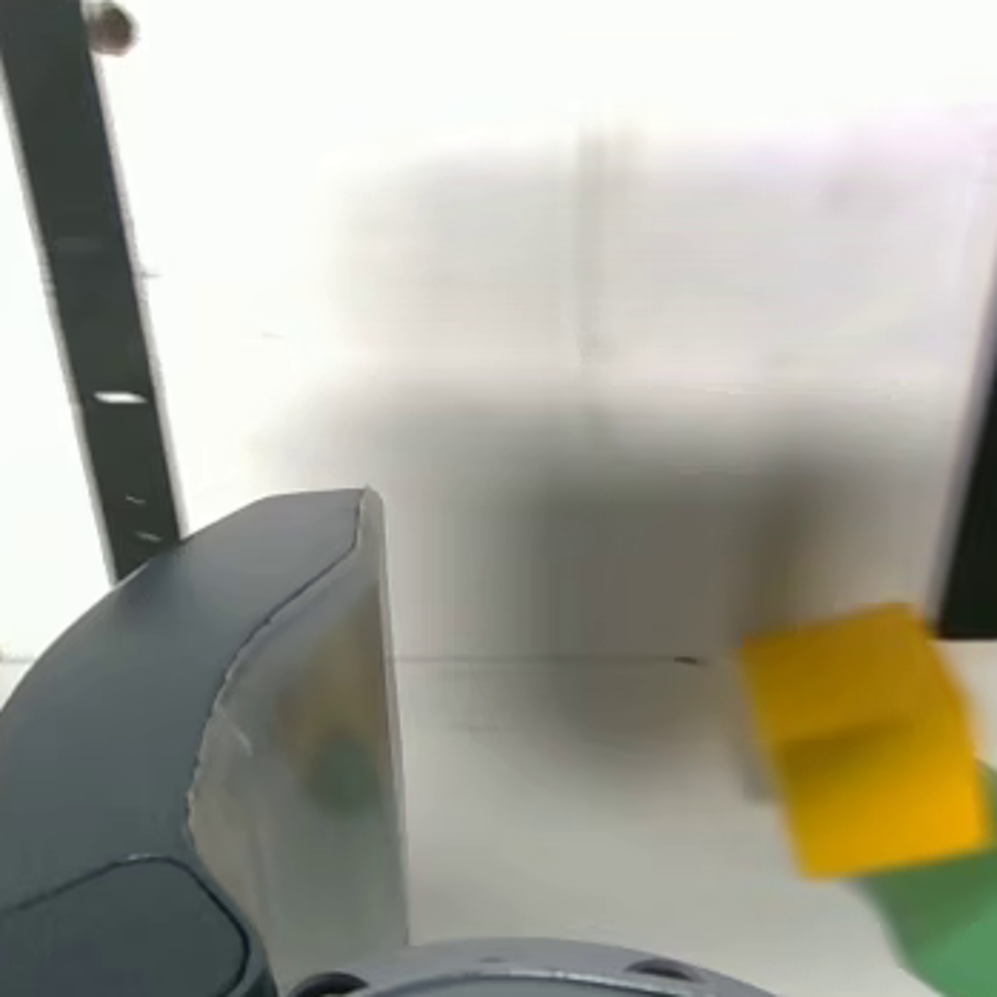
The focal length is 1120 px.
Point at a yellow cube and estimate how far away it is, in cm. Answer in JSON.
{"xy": [864, 747], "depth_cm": 23.1}
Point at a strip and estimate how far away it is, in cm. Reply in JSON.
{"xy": [87, 292], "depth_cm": 23.1}
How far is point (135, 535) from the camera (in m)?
0.259
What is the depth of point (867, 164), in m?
0.205
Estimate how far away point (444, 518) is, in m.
0.250
